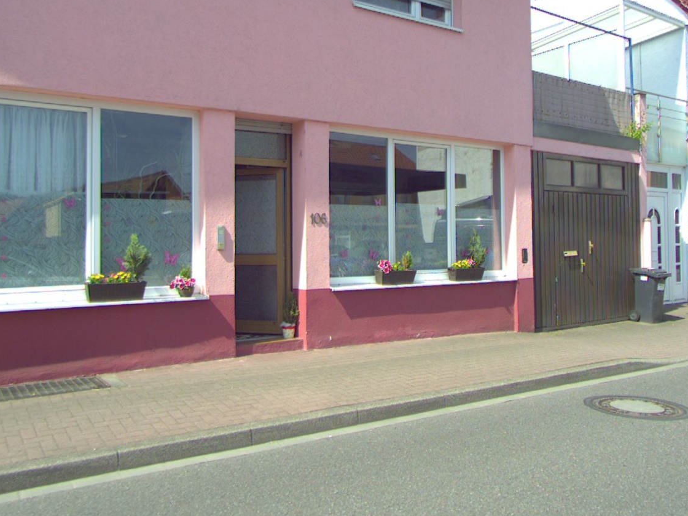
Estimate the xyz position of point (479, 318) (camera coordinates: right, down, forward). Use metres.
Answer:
(2.00, 0.86, 9.18)

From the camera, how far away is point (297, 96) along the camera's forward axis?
23.4 feet

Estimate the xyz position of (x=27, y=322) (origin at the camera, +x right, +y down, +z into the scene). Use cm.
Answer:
(-299, 59, 557)

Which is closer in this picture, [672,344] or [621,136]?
[672,344]

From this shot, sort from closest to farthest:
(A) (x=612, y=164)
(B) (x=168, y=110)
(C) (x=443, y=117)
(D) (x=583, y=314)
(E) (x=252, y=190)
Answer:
(B) (x=168, y=110), (E) (x=252, y=190), (C) (x=443, y=117), (D) (x=583, y=314), (A) (x=612, y=164)

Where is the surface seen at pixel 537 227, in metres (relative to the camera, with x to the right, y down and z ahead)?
(3.08, -0.48, 9.89)

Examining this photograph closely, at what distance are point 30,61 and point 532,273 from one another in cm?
758

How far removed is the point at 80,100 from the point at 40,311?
205cm

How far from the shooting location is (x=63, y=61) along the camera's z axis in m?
5.61

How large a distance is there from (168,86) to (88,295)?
7.32 ft

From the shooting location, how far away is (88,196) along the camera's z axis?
615cm

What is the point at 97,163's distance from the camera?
602cm

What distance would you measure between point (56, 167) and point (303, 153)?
2.86 m

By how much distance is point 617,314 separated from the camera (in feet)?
37.2

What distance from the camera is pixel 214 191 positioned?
6.62 metres

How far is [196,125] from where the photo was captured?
664 centimetres

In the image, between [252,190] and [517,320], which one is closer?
[252,190]

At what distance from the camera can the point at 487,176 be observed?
32.7 ft

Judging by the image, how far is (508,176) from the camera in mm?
9612

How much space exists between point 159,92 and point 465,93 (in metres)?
4.59

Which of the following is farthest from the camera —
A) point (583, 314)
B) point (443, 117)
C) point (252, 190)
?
point (583, 314)

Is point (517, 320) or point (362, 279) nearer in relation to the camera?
point (362, 279)

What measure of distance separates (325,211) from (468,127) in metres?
2.77
